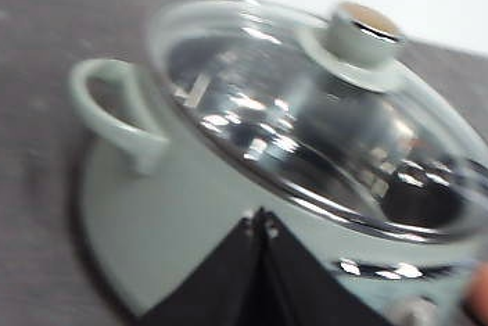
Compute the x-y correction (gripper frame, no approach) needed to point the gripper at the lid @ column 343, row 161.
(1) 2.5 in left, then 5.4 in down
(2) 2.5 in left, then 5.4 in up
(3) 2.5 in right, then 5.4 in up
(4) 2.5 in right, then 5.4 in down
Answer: 4
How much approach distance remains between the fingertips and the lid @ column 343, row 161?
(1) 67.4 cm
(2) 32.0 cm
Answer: 2
